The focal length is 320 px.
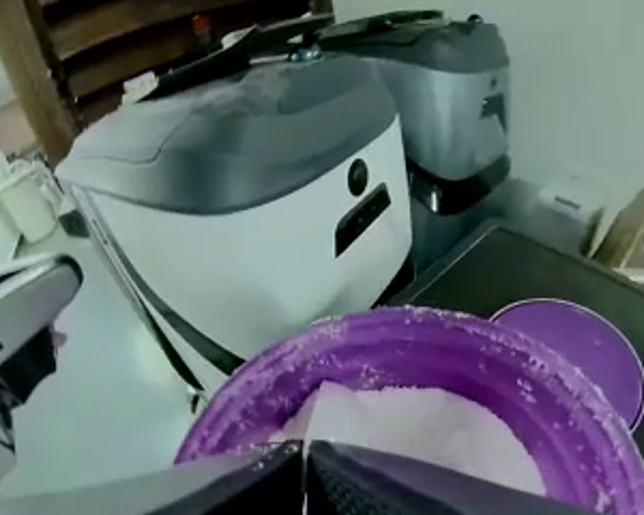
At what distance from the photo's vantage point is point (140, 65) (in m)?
1.282

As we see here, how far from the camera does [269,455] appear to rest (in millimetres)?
91

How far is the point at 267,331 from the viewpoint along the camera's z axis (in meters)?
0.456

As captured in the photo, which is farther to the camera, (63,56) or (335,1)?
(335,1)

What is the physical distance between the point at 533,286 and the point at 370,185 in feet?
0.891

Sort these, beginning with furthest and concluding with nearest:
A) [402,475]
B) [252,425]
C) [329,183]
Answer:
[329,183], [252,425], [402,475]

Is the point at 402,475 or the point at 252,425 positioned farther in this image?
the point at 252,425

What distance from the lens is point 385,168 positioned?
0.522m

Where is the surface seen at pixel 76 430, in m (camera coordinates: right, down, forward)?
(-1.131, 0.775, 1.133)

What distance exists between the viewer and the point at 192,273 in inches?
16.05

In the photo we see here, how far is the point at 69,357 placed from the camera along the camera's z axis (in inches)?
58.08

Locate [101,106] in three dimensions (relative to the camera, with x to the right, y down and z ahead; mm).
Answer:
(-1047, -751, 1315)

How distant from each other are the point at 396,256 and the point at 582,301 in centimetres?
36.1

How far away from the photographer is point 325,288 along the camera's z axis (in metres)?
0.474

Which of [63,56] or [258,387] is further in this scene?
[63,56]

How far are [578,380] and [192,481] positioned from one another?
0.134m

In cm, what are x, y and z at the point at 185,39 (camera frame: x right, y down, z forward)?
(-64.2, -106.3, 134.7)

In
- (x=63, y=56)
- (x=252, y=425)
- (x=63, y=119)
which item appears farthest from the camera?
(x=63, y=119)

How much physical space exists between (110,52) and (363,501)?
1747 millimetres

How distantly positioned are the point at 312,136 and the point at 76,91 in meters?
1.409

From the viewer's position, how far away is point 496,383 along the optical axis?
132 mm

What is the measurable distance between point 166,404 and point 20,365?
4.243ft

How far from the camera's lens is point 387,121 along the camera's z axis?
50.1cm
